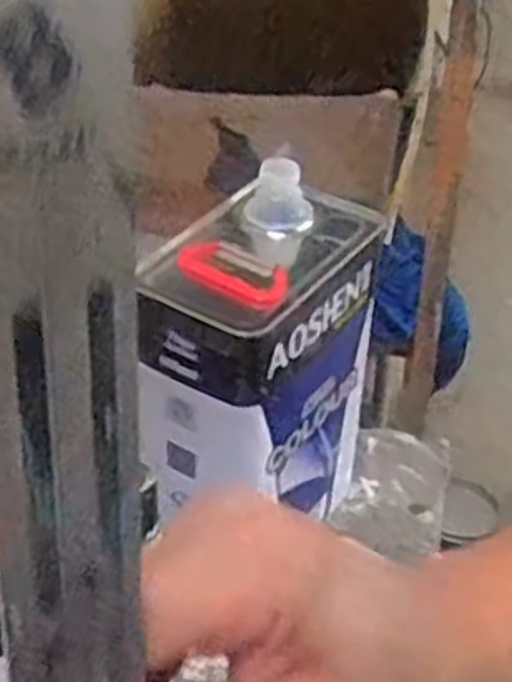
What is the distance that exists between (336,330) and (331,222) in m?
0.076

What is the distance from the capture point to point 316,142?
1.115 m

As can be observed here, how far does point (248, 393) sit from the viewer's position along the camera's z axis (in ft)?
2.103

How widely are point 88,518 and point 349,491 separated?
67.7 cm

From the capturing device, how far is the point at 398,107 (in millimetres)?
1083

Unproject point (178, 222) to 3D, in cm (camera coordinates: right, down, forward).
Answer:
(-8.6, -12.9, 113.6)

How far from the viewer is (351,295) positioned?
0.700m

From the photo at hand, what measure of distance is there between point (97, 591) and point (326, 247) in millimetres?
510

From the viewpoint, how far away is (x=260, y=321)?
629 millimetres

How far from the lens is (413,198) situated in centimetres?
116.6

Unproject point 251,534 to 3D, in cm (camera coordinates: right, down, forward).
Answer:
(-0.1, 4.4, 23.2)

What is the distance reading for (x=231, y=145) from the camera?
1.101 meters

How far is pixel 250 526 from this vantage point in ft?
0.766

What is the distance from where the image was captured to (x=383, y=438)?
2.987ft

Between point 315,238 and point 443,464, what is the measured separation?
0.286 m

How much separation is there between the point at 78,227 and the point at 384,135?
968 millimetres

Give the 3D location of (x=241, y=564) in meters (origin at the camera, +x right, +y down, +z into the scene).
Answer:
(-0.003, 0.050, 0.226)
